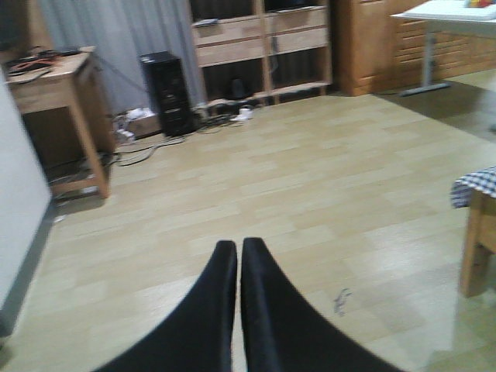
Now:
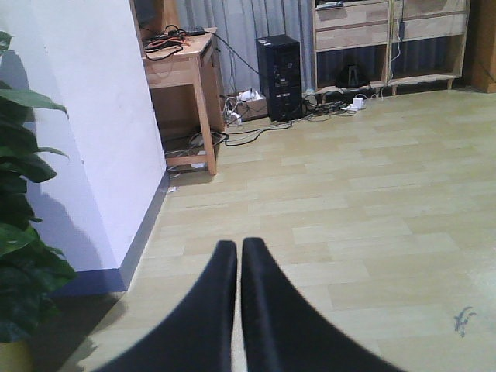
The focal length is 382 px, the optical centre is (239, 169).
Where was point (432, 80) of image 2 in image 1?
[308, 88]
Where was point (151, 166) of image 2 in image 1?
[29, 197]
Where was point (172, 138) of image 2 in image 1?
[59, 163]
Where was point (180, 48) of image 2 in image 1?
[50, 69]
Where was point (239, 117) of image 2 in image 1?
[131, 135]
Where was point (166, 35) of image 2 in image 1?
[35, 56]
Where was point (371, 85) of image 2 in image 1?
[256, 96]
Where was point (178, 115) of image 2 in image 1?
[62, 139]
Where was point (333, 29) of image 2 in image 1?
[213, 44]
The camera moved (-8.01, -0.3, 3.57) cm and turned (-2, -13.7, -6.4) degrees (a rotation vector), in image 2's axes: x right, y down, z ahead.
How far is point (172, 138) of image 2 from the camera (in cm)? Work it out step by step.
In image 1: (59, 163)
Lens distortion: small
Corrected for the turn = (59, 163) rotated by (2, 13.7, 6.4) degrees = (163, 137)
Parallax in x = 163 - 172 = -9 px, too small to triangulate
Depth by eye ≈ 296.1 cm
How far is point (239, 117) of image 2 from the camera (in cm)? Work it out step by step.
In image 1: (131, 135)
Lens distortion: small
Corrected for the turn = (131, 135) rotated by (2, 13.7, 6.4) degrees = (230, 116)
Parallax in x = 230 - 239 = -9 px, too small to triangulate
Depth by eye ≈ 307.4 cm
